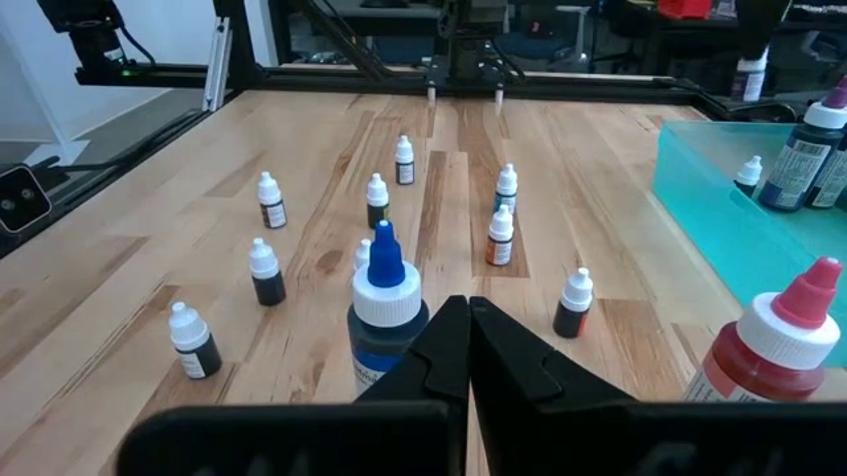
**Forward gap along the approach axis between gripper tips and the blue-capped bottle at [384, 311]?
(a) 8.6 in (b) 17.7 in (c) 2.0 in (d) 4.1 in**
(c)

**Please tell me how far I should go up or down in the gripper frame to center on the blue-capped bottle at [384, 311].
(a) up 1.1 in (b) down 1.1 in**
(b)

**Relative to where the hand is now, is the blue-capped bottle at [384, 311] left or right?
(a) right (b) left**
(b)

